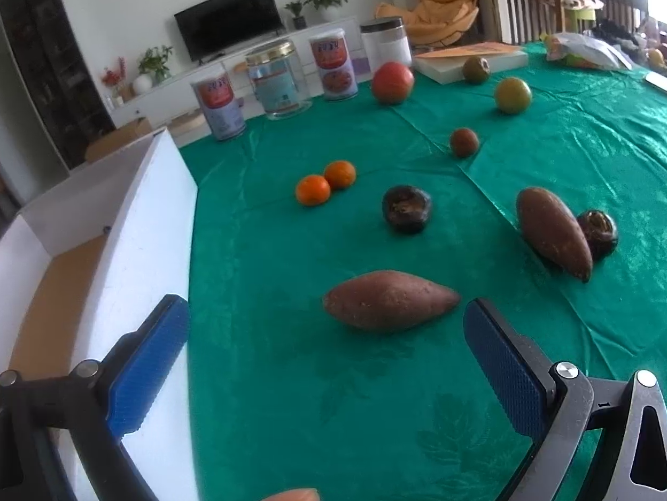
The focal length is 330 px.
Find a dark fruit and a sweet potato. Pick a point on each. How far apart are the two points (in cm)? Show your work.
Dark fruit: at (408, 205), depth: about 26.5 cm
Sweet potato: at (384, 300), depth: about 18.6 cm
Offset across the image: about 6.4 cm
Depth offset = 26.5 - 18.6 = 7.9 cm
Straight-line distance = sqrt(offset across the image^2 + depth offset^2) = sqrt(6.4^2 + 7.9^2) = 10.2 cm
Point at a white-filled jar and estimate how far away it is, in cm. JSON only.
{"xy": [384, 36], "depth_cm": 53.1}
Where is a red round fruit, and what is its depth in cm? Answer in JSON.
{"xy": [393, 82], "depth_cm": 45.5}
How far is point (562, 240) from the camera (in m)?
0.18
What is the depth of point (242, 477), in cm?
14.2
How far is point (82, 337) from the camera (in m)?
0.13
